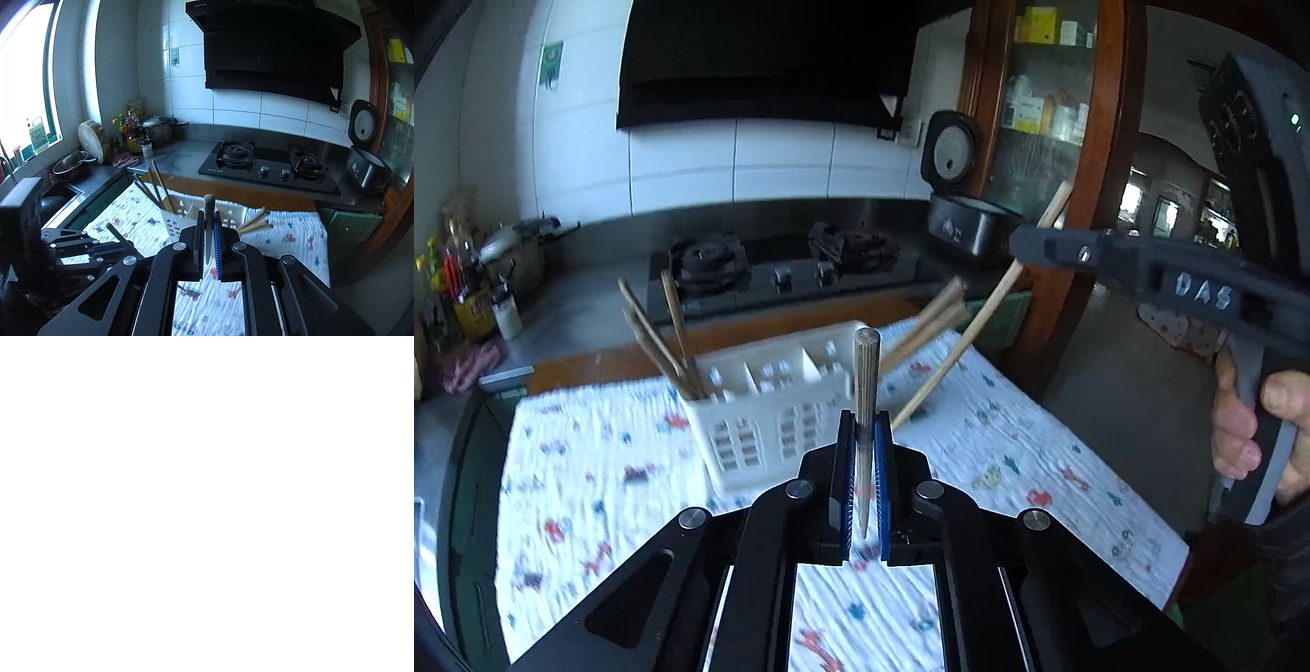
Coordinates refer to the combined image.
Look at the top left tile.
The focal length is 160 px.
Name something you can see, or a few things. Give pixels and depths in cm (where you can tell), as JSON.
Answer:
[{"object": "black two-burner gas hob", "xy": [269, 165]}, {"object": "black range hood", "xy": [274, 49], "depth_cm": 63.8}, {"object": "open rice cooker", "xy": [365, 155]}]

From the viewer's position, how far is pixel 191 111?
3.683 feet

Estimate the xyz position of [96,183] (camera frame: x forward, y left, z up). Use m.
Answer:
(0.720, 0.604, -0.045)

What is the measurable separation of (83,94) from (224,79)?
3.417 ft

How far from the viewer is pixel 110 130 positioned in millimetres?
969

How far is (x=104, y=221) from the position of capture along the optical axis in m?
0.483

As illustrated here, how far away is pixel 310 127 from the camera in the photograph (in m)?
0.888

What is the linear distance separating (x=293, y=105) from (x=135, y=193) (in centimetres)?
104.8

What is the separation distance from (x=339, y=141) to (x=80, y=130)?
1.825 meters

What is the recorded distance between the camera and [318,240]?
38.7cm

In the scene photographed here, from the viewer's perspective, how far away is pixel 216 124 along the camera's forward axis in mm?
1116

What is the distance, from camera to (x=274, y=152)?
0.975 meters

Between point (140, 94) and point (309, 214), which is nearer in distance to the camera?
point (309, 214)

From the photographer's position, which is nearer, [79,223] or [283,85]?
[79,223]

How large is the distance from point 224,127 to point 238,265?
109.2cm

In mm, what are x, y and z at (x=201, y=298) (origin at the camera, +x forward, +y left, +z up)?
(283, 10, -280)

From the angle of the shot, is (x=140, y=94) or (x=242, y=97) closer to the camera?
(x=242, y=97)

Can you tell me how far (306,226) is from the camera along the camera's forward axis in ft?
1.452
